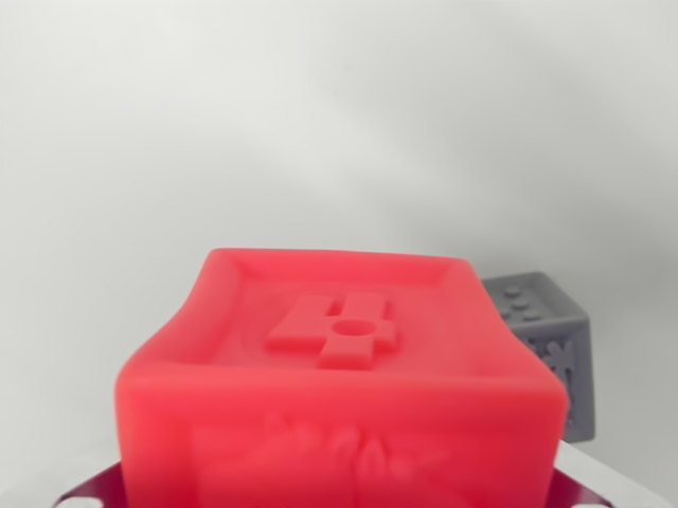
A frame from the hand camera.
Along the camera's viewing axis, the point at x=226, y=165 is 232 millimetres out.
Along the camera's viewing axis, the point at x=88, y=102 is 225 millimetres out.
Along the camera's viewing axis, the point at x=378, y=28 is 217 millimetres out.
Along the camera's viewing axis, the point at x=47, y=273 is 246 millimetres out.
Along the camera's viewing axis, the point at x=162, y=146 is 230 millimetres out.
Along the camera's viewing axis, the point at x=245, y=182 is 235 millimetres out.
